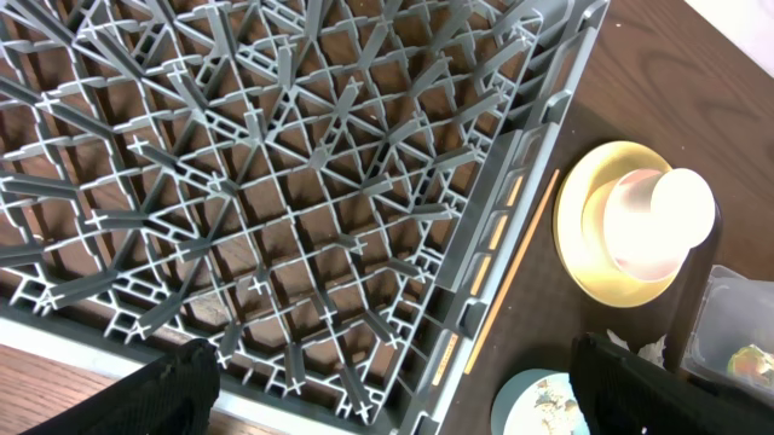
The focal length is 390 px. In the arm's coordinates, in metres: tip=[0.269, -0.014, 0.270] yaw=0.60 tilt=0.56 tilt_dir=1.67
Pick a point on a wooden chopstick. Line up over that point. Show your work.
Wooden chopstick: pixel (547, 195)
Spot straight below the gripper: (301, 263)
Gap right in the picture ≈ 0.260 m
Gap up in the picture ≈ 0.069 m
Picture right, in the arm's axes = (cos(yaw), sin(yaw)) = (cos(0.60), sin(0.60)) = (0.825, 0.565)
Picture up, in the arm's axes = (-sin(yaw), cos(yaw)) = (-0.565, 0.825)
Move = gap right × picture right + gap up × picture up = 0.260 × (0.825, 0.565) + 0.069 × (-0.565, 0.825) = (0.176, 0.204) m
Goal = tip + move = (0.269, -0.014) + (0.176, 0.204) = (0.445, 0.190) m
Length of the move = √(0.176² + 0.204²) = 0.269 m
Lined up before moving (within 0.02 m)? 0.269 ≥ 0.02, so no
